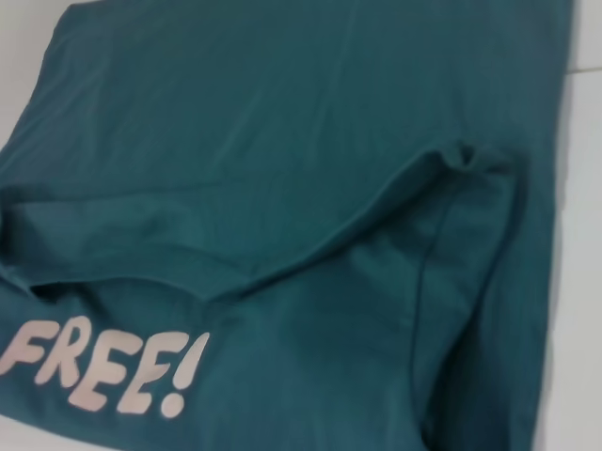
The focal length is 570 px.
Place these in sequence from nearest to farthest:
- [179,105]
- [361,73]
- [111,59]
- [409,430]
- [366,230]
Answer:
[409,430] < [366,230] < [361,73] < [179,105] < [111,59]

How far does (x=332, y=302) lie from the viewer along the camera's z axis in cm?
32.2

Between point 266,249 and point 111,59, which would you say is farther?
point 111,59

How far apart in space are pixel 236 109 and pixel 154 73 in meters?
0.126

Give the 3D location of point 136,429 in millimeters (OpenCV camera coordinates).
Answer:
(-100, 119, 339)

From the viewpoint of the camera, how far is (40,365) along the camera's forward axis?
396mm

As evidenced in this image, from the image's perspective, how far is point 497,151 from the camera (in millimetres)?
315

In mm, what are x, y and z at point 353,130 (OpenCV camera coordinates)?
(32, -67, 388)

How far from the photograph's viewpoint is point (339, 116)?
0.401 meters

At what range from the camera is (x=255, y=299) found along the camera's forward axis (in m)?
0.347

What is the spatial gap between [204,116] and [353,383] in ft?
0.886

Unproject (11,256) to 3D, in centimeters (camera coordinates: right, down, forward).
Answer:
(-24.6, 2.4, 47.9)

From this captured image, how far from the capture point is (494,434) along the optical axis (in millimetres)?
259

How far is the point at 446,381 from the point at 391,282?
6.0cm

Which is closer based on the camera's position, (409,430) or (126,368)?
(409,430)

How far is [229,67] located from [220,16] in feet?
0.241

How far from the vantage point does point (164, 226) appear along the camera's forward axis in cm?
41.9

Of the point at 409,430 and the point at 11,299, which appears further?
the point at 11,299

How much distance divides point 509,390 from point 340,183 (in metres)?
0.163

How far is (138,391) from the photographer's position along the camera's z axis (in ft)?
1.153

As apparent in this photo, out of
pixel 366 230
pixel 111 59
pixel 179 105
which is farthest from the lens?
pixel 111 59

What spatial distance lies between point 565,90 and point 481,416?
191 millimetres

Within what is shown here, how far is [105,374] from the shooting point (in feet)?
1.208
